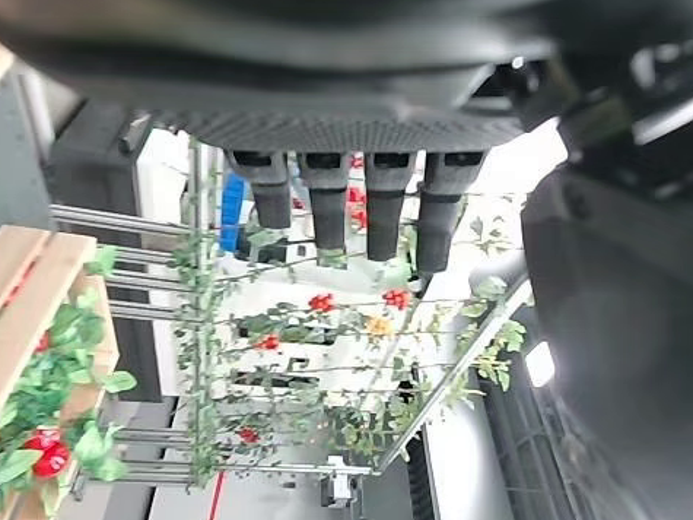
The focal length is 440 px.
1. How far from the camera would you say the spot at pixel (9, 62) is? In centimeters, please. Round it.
47 cm.
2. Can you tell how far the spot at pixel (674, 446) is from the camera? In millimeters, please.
79 mm.
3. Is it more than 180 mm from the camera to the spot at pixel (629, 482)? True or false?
False.
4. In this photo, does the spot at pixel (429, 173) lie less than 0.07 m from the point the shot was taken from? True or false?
False.
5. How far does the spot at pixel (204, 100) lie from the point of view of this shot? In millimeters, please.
63 mm.
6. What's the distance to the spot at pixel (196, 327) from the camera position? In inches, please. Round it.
56 in.
